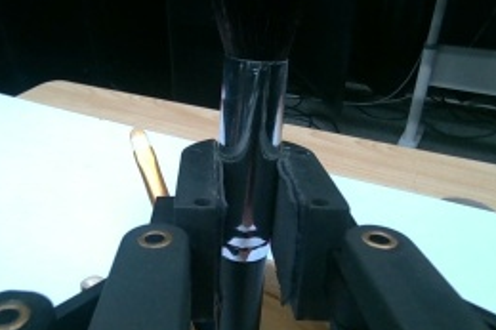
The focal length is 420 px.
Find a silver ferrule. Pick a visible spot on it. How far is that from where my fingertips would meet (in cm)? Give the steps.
Where the fingertips would meet: at (243, 192), depth ≈ 11.2 cm
Silver ferrule: at (254, 79), depth ≈ 8.6 cm
Forward = object depth - fingertip depth = 8.6 - 11.2 = -2.6 cm
Right of the fingertips ≈ 0.0 cm
Down from the fingertips ≈ -2.5 cm
Distance = sqrt(forward^2 + right^2 + down^2) = sqrt((-2.6)^2 + 0.0^2 + (-2.5)^2) = 3.6 cm
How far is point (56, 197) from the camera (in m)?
0.334
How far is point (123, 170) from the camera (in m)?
0.358
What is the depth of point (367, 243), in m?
0.072
